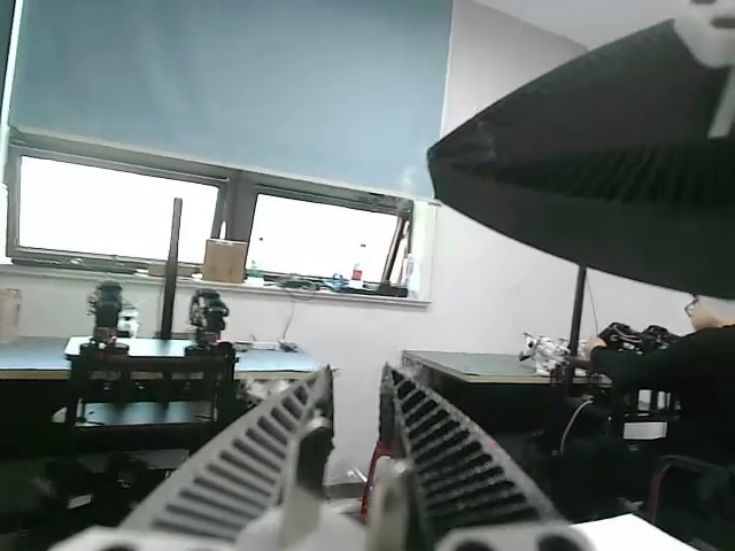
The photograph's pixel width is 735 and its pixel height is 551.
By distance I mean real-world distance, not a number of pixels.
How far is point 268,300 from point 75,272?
64.8 centimetres

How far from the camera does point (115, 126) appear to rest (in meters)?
1.722

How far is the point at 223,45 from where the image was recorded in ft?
6.000

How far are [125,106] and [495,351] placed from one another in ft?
5.743

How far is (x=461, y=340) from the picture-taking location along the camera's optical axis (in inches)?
89.02

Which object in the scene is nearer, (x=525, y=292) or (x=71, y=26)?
(x=71, y=26)

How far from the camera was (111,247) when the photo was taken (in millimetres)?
1825

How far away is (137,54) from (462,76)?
1270mm

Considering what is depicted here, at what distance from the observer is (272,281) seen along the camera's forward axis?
1.995 m

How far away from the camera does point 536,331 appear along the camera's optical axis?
2.403 m

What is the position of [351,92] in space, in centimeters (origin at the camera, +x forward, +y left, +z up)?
(201.7, 1.6, 68.2)

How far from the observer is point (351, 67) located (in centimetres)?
201.2

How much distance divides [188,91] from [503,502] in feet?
6.322

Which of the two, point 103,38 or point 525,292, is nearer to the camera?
point 103,38

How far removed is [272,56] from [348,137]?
1.296ft

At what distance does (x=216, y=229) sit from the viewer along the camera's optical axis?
6.376ft

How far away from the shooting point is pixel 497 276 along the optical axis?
7.637ft

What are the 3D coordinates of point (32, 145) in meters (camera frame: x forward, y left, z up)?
(1.656, 1.021, 0.392)

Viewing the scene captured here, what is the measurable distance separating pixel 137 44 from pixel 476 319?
1.671 meters

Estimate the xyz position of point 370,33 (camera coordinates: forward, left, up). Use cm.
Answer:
(203.5, -5.5, 91.4)
